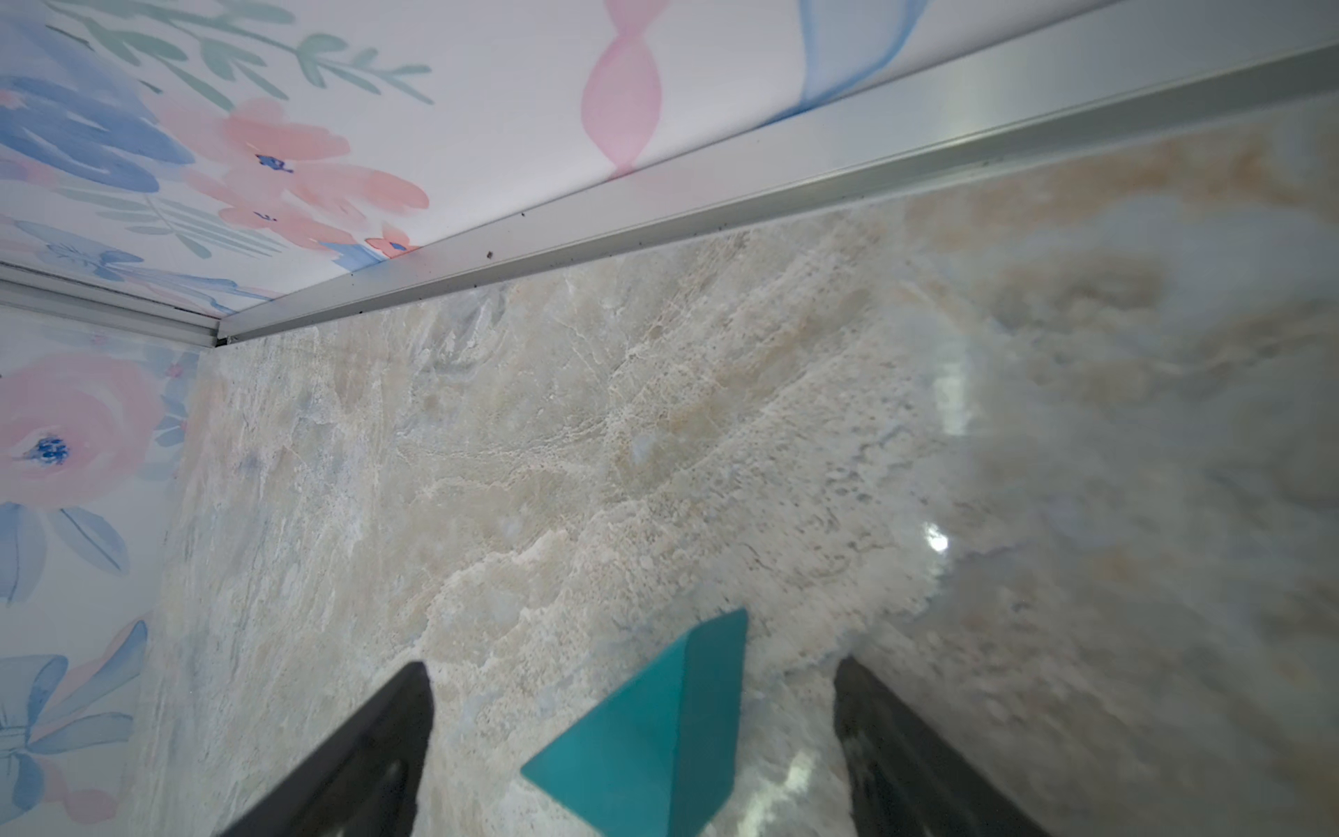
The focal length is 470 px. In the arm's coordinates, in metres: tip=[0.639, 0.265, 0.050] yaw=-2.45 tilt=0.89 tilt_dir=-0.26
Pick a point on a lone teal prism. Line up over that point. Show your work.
Lone teal prism: pixel (651, 739)
Spot straight below the gripper: (643, 686)
Error right in the image ≈ 0.002 m
Error up in the image ≈ -0.008 m
Image right, in the arm's axes = (cos(yaw), sin(yaw)) = (cos(-2.45), sin(-2.45)) = (-0.770, -0.638)
Image up, in the arm's axes = (-sin(yaw), cos(yaw)) = (0.638, -0.770)
Move = error right × image right + error up × image up = 0.002 × (-0.770, -0.638) + (-0.008) × (0.638, -0.770) = (-0.007, 0.005) m
New position = tip + move = (0.639, 0.265) + (-0.007, 0.005) = (0.632, 0.270) m
Length of the move = √((-0.007)² + 0.005²) = 0.009 m
Lined up before the move (within 0.02 m)? 0.009 < 0.02, so yes
